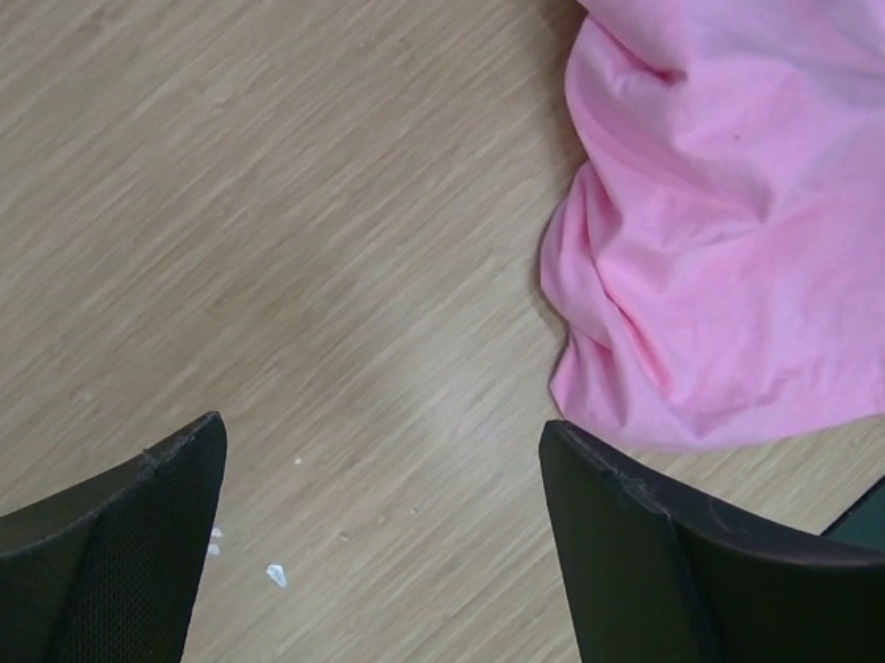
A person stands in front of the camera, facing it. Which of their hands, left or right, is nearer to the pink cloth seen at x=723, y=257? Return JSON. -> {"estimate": "left"}
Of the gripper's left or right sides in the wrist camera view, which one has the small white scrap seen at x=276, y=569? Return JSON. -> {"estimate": "left"}
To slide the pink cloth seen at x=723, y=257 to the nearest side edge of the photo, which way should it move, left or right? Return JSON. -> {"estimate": "right"}
